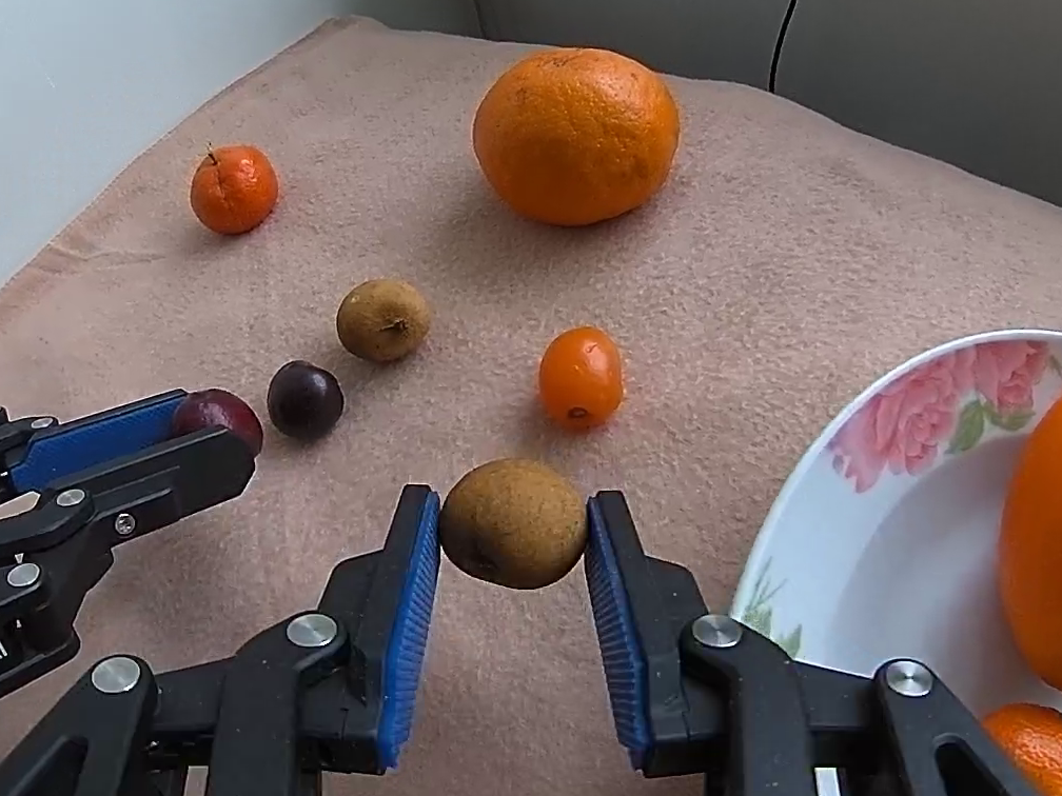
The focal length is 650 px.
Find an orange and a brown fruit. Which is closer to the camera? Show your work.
Orange: at (573, 133), depth ~ 19.3 cm
Brown fruit: at (514, 526), depth ~ 11.1 cm
Compare the depths: 11.1 < 19.3
Closer: brown fruit
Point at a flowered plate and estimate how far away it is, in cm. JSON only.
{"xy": [871, 555], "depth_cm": 12.5}
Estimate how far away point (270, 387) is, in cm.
19.4
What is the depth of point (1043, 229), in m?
0.185
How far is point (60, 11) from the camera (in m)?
0.242
